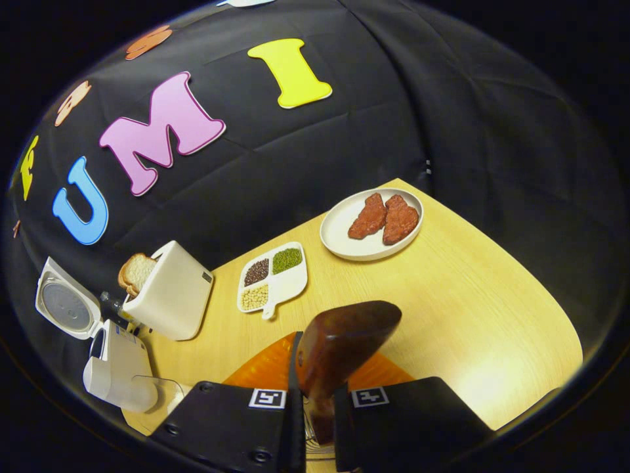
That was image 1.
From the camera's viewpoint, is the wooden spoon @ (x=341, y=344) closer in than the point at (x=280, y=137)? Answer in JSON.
{"value": true}
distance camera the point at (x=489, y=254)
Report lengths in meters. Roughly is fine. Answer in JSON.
{"value_m": 0.23}
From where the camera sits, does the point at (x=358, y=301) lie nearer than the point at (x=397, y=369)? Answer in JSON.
{"value": false}
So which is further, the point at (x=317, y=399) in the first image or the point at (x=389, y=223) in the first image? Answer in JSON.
{"value": "point at (x=389, y=223) in the first image"}
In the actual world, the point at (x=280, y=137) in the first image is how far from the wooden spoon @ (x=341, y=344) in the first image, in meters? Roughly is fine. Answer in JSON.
{"value_m": 0.59}
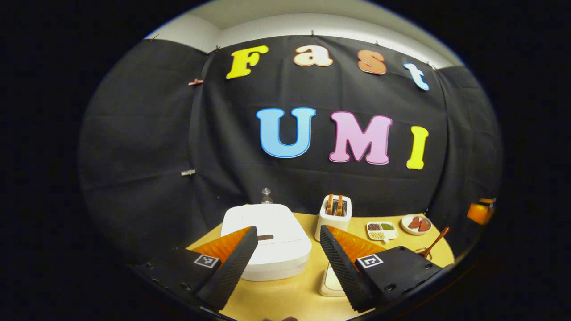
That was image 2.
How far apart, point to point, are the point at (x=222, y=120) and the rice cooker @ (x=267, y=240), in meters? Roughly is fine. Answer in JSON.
{"value_m": 0.81}
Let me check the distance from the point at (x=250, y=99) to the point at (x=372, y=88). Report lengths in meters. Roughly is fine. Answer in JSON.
{"value_m": 0.73}
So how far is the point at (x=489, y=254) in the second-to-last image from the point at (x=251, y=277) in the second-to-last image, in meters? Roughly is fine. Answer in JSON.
{"value_m": 0.44}
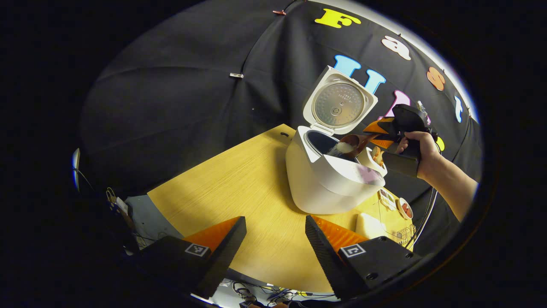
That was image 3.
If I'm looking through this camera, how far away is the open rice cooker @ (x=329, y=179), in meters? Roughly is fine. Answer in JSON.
{"value_m": 0.25}
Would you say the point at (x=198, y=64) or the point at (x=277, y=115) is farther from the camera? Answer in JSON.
{"value": "point at (x=277, y=115)"}
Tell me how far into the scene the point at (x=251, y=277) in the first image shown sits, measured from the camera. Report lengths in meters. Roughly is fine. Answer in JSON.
{"value_m": 0.43}
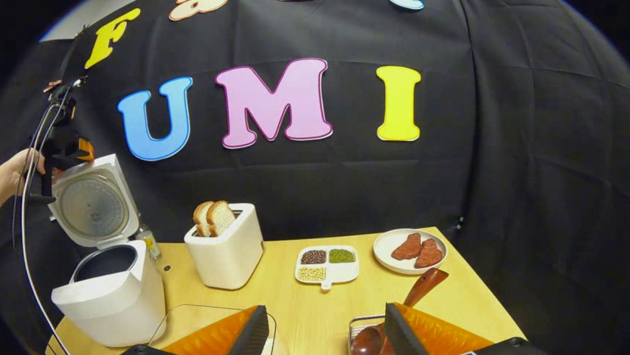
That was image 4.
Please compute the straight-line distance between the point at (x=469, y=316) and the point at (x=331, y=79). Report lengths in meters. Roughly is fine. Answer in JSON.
{"value_m": 0.82}
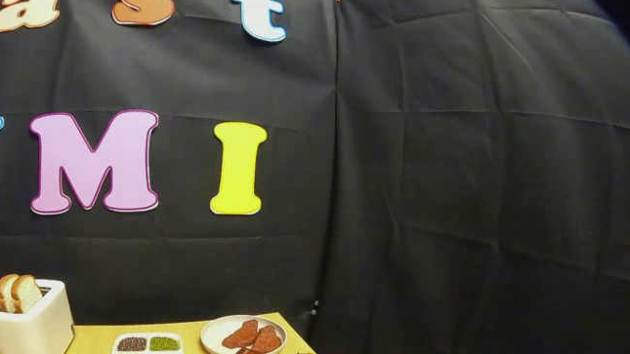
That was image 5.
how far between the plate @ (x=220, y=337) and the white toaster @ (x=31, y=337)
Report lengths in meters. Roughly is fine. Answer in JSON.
{"value_m": 0.44}
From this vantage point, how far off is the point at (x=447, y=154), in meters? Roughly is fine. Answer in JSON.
{"value_m": 0.89}
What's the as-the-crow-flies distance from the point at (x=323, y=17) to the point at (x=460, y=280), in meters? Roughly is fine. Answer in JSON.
{"value_m": 1.20}
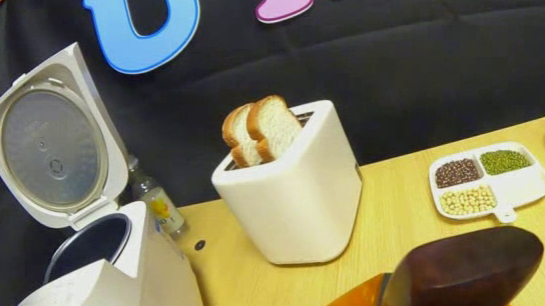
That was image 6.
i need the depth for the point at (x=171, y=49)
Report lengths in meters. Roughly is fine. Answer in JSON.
{"value_m": 0.65}
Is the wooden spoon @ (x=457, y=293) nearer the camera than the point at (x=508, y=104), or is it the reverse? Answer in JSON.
{"value": "wooden spoon @ (x=457, y=293)"}
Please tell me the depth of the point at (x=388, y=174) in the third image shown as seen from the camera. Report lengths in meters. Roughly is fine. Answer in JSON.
{"value_m": 0.68}
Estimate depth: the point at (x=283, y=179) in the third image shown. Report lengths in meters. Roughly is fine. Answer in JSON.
{"value_m": 0.45}
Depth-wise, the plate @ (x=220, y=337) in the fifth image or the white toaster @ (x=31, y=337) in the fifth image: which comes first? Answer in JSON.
{"value": "white toaster"}
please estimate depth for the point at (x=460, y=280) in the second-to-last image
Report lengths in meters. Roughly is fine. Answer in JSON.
{"value_m": 0.79}
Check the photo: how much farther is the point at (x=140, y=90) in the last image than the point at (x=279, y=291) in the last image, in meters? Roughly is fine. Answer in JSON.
{"value_m": 0.33}
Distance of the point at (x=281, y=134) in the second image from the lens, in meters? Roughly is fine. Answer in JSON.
{"value_m": 0.77}
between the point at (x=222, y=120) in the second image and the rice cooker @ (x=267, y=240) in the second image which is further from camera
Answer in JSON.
{"value": "point at (x=222, y=120) in the second image"}
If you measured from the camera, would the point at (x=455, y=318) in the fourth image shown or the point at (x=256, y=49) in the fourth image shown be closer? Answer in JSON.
{"value": "point at (x=455, y=318) in the fourth image shown"}
